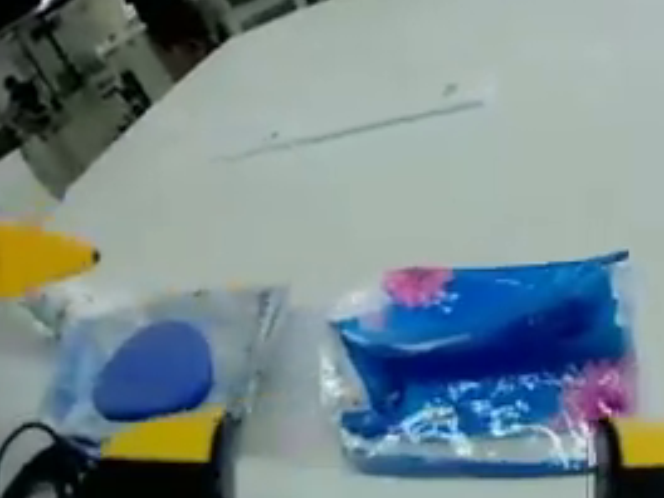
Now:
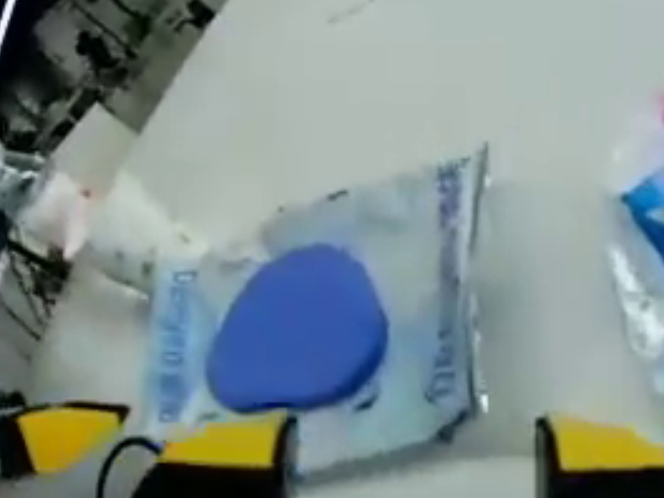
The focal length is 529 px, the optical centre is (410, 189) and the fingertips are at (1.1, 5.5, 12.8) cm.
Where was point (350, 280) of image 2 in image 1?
[196, 347]
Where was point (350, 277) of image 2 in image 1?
[196, 346]
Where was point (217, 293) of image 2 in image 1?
[107, 341]
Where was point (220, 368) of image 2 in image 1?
[101, 391]
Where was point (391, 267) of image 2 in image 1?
[220, 344]
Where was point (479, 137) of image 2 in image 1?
[289, 275]
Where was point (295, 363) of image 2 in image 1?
[153, 392]
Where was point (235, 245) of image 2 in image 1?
[125, 310]
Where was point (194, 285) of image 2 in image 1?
[92, 332]
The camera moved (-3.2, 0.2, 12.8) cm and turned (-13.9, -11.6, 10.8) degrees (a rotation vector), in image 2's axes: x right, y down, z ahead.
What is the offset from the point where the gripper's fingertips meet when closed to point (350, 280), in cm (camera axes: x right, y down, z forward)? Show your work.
In image 1: (196, 347)
Lens distortion: too large to triangulate
Depth: about 20.7 cm
Right of the camera = (x - centre x) * depth / focal length = (350 - 410) * 20.7 / 529 = -2.3 cm
Down from the camera = (y - centre y) * depth / focal length = (280 - 189) * 20.7 / 529 = 3.6 cm
Offset = (right, down, depth) - fingertips = (-2.3, 3.6, 20.7) - (1.1, 5.5, 12.8) = (-3.4, -1.9, 7.9) cm
Would closing now pinch that exact spot? no
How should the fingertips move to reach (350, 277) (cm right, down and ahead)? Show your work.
In image 1: (196, 346)
Lens distortion: too large to triangulate
Depth: about 20.7 cm
Right of the camera = (x - centre x) * depth / focal length = (350 - 410) * 20.7 / 529 = -2.3 cm
Down from the camera = (y - centre y) * depth / focal length = (277 - 189) * 20.7 / 529 = 3.4 cm
Offset = (right, down, depth) - fingertips = (-2.3, 3.4, 20.7) - (1.1, 5.5, 12.8) = (-3.4, -2.1, 7.9) cm
Would closing now pinch that exact spot? no
